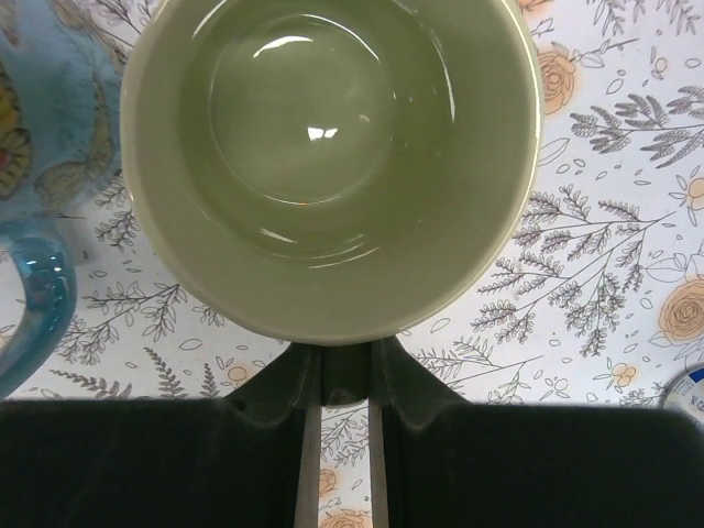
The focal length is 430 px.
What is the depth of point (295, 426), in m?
0.061
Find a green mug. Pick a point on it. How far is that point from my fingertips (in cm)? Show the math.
Where the fingertips would meet: at (348, 324), depth ≈ 14.9 cm
Green mug: at (331, 154), depth ≈ 15.7 cm
Forward = object depth - fingertip depth = 15.7 - 14.9 = 0.8 cm
Right of the fingertips ≈ -0.6 cm
Down from the fingertips ≈ -6.1 cm
Total distance = √(forward² + right² + down²) = √(0.8² + (-0.6)² + (-6.1)²) = 6.2 cm
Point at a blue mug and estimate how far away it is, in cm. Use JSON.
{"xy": [59, 65], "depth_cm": 11.0}
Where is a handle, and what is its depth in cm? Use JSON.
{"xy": [35, 246], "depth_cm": 15.1}
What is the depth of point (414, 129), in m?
0.141
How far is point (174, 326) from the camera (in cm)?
20.0
